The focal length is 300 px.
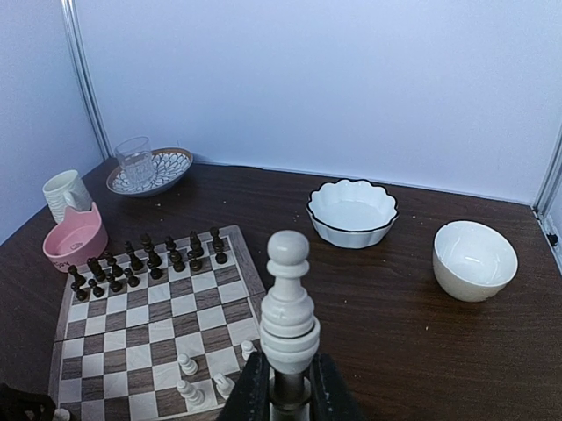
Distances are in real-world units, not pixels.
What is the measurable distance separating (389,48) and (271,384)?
54.0 cm

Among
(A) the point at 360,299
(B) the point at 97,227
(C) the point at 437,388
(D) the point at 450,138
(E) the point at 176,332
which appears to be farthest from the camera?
(D) the point at 450,138

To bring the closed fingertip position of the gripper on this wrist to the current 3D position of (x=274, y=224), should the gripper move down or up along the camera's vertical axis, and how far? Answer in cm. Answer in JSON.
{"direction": "up", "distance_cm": 2.8}

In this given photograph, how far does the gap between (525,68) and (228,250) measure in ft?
1.973

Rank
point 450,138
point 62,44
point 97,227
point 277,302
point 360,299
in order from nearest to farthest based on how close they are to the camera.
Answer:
point 277,302, point 360,299, point 97,227, point 450,138, point 62,44

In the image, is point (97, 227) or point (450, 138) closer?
point (97, 227)

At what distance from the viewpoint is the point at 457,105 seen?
466 mm

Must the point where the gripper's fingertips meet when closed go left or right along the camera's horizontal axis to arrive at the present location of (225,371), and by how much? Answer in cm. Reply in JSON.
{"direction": "left", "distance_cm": 6.1}

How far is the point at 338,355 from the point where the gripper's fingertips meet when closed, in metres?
0.234

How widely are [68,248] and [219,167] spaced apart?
0.372 meters

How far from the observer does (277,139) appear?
630 millimetres

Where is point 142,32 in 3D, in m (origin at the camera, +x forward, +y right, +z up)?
(0.572, -0.342, 0.422)

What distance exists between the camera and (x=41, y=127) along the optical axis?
59.8 cm

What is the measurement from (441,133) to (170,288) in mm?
531

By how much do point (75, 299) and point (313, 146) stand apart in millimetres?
517

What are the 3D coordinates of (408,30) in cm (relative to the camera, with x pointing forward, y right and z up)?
(42.5, 21.5, 31.0)

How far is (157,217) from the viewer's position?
1.722ft

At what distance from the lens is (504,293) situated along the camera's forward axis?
0.326 meters

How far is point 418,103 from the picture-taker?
49.1cm

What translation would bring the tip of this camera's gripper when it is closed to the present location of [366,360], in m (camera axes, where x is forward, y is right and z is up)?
(0.193, 0.086, -0.109)

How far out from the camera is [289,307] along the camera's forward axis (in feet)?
0.247

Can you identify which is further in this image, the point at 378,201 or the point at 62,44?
the point at 62,44

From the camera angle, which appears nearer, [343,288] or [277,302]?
[277,302]

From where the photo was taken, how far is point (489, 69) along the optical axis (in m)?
0.406

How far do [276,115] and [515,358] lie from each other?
1.930ft

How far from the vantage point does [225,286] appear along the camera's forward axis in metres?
0.352

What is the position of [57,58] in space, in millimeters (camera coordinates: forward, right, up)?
(590, -638, 420)
